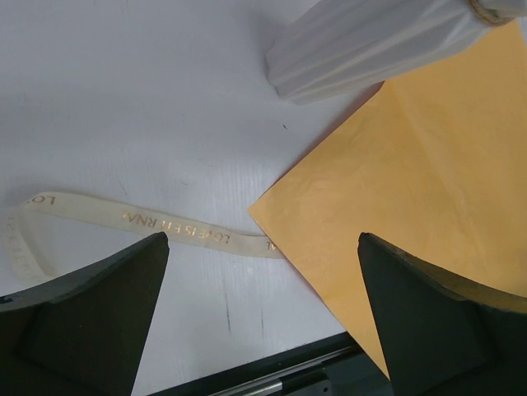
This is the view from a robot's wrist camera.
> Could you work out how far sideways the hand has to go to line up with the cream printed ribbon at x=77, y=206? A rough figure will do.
Something like 17 cm to the left.
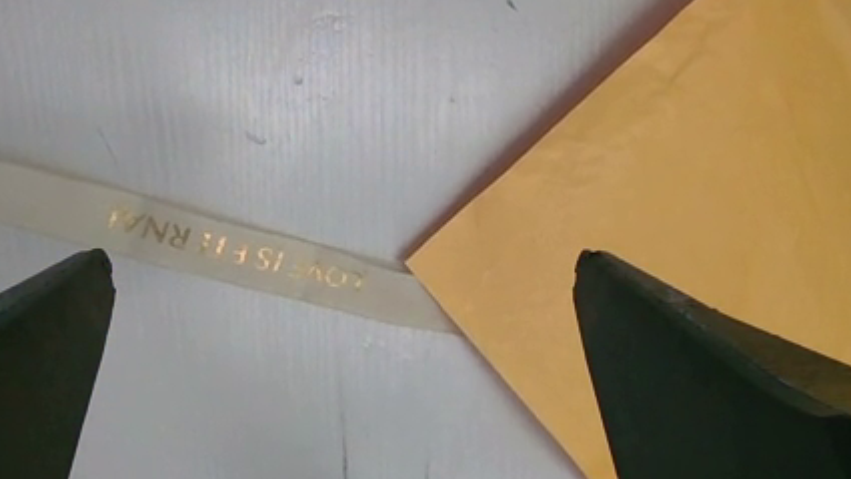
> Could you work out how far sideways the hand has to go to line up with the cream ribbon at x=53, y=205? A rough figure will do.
Something like 11 cm to the left.
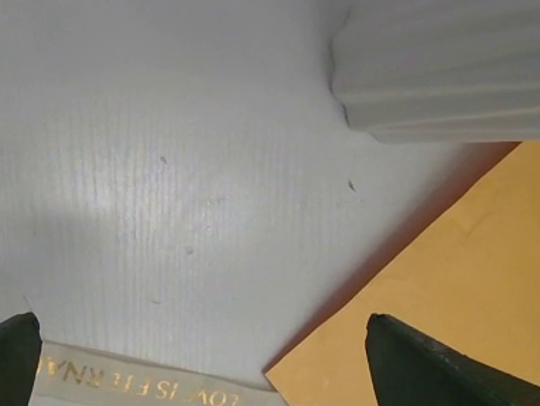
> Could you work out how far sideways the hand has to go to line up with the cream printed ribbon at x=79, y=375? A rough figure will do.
Something like 6 cm to the left.
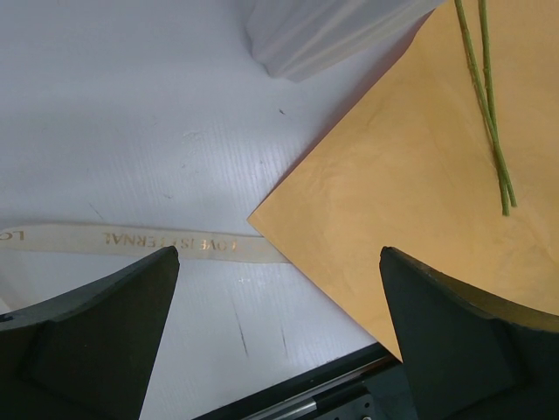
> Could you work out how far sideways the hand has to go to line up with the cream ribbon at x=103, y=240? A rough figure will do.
Something like 14 cm to the left.
